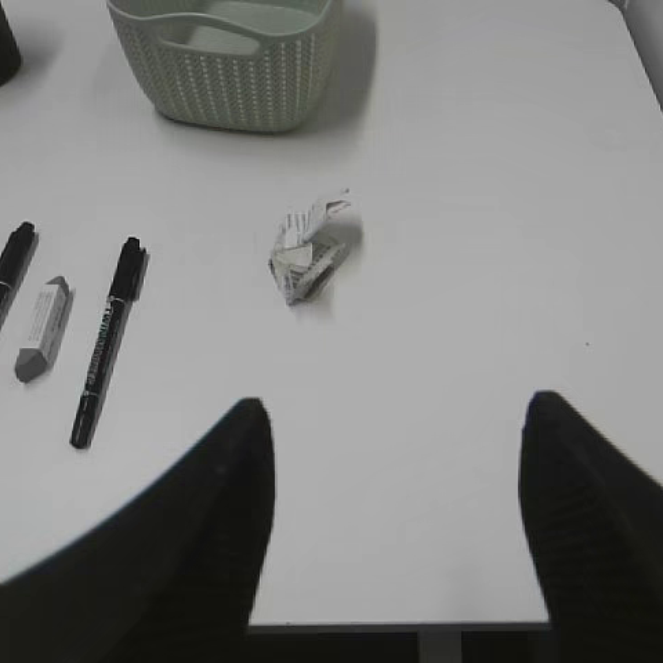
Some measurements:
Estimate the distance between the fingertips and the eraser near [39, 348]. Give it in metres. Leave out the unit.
0.312
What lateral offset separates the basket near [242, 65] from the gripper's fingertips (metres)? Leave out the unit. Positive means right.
-0.097
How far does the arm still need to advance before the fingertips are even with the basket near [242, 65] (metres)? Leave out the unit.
0.376
